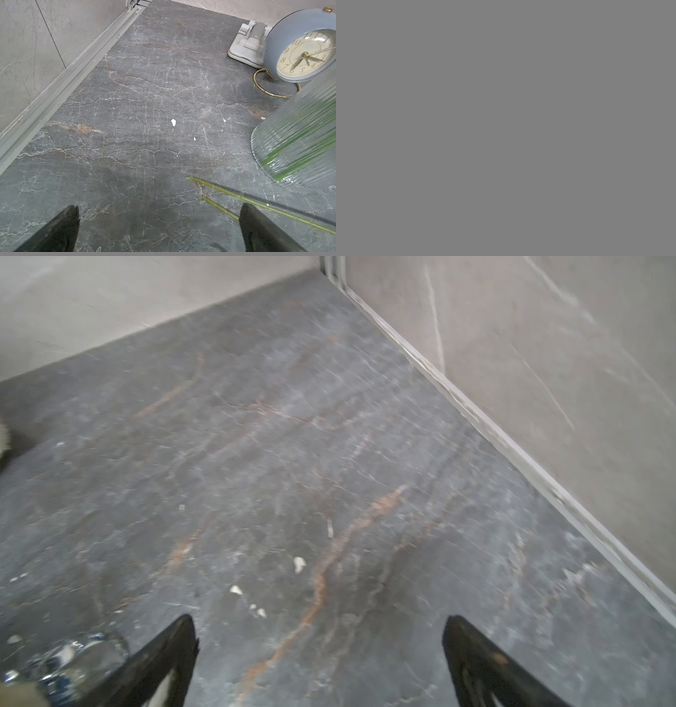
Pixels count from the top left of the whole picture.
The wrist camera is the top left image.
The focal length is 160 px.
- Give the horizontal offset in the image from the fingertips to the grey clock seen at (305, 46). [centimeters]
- 19 cm right, approximately.
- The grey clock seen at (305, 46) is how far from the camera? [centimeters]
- The depth is 22 cm.
